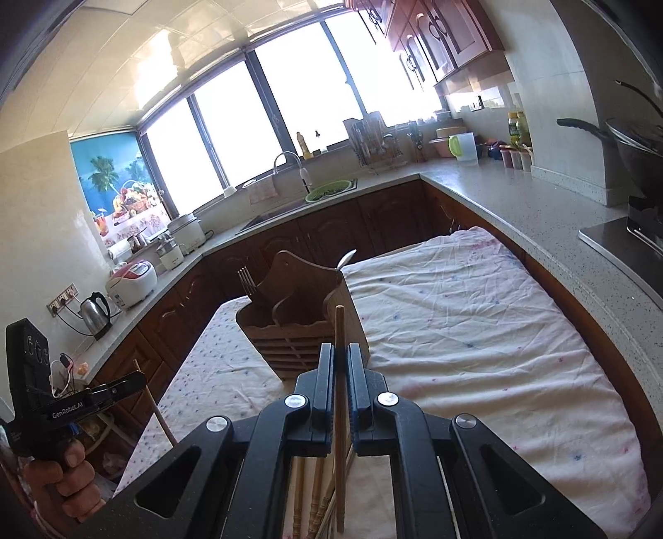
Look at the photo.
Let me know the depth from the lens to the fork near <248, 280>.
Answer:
36.3 centimetres.
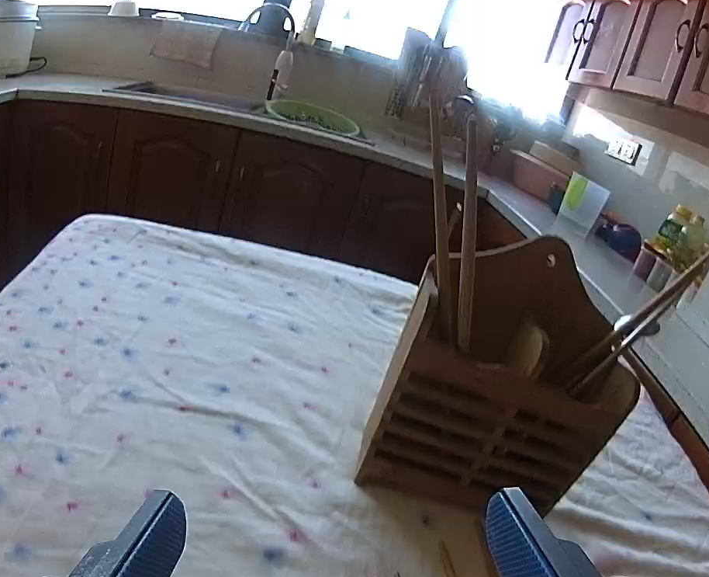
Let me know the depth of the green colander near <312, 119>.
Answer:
136.7 centimetres.
